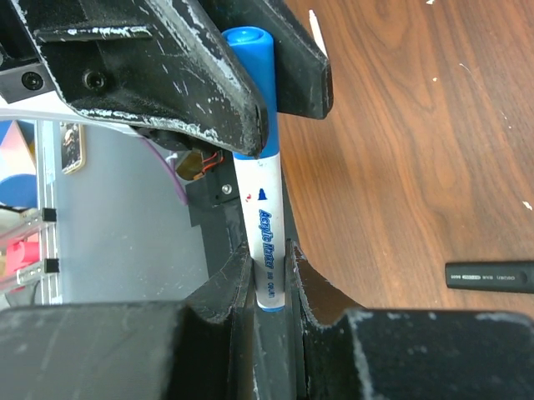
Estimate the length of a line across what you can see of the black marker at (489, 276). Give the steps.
Real size ≈ 2.5 cm
Edges: (489, 262), (489, 290)
Size in the image = 290 - 262 = 28 px
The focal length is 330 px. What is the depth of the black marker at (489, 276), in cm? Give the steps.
Distance = focal length × real size / size in the image = 330 × 2.5 / 28 = 29.5 cm
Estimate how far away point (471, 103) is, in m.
0.317
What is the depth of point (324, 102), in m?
0.075
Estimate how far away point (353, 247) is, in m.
0.365
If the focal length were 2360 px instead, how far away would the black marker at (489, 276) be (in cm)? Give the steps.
Distance = focal length × real size / size in the image = 2360 × 2.5 / 28 = 210.7 cm
